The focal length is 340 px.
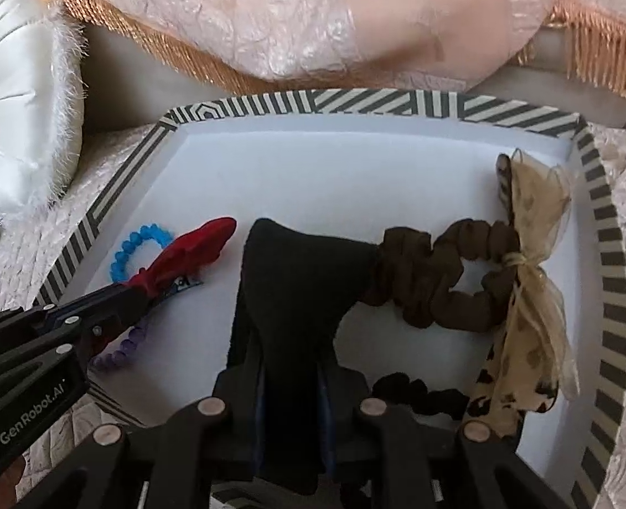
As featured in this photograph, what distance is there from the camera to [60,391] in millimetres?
86

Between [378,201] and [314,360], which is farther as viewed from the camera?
[378,201]

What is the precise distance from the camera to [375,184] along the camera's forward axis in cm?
19.7

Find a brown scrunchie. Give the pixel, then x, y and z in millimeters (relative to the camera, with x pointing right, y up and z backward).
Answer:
(445, 280), at (57, -11, -137)

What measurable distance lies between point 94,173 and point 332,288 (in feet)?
1.250

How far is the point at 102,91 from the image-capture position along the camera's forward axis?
37.6 cm

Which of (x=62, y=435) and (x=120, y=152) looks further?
(x=120, y=152)

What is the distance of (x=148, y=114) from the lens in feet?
1.356

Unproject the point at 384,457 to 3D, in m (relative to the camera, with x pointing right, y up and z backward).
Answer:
(0.016, -0.042, -0.061)

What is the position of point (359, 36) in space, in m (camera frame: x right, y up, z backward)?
(0.031, 0.135, -0.178)

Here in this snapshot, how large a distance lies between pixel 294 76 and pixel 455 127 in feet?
0.374

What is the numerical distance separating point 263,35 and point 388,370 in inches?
8.79

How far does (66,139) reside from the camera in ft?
0.947

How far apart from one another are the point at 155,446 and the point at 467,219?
15.2 cm

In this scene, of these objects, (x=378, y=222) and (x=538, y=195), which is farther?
(x=378, y=222)

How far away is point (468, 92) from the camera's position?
0.195m

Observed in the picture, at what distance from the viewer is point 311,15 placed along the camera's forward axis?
0.187 meters

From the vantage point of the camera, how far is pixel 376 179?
0.199 m

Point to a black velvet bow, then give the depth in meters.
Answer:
[295, 280], 0.126 meters
